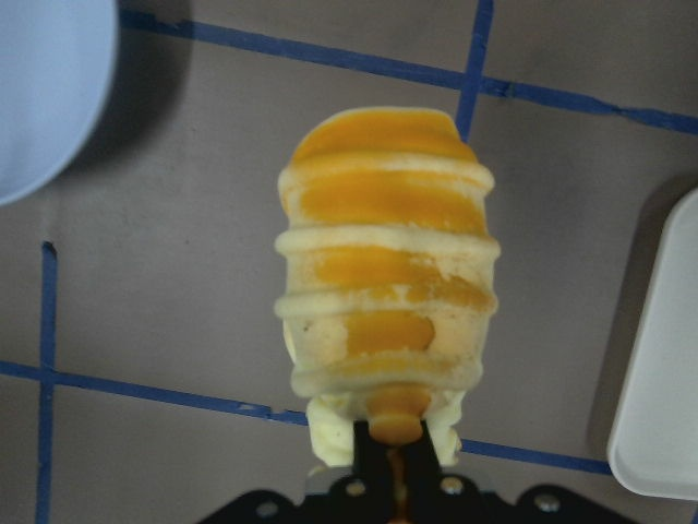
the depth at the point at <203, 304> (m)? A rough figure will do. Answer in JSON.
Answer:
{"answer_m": 0.34}
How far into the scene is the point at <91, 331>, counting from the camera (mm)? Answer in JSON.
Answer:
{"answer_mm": 342}
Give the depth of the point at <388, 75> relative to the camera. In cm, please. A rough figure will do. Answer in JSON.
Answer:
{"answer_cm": 30}
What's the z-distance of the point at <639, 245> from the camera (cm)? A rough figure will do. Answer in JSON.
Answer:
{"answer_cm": 32}
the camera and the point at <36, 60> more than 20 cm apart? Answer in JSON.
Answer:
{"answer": true}
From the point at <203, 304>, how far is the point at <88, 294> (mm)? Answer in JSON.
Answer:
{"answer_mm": 77}
